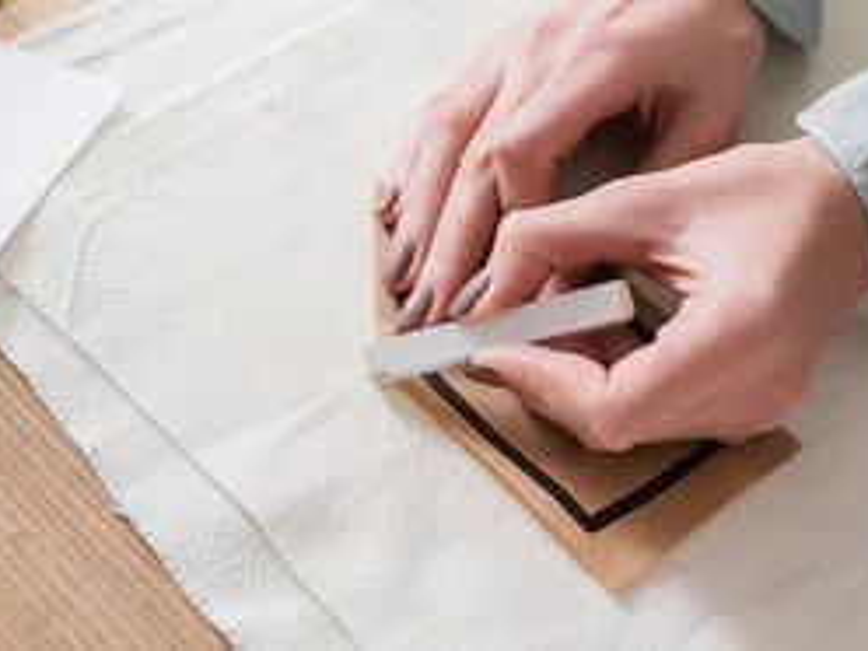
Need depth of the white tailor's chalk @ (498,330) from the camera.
Around 0.669 m.
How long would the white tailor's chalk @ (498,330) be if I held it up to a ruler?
Around 0.085 m.
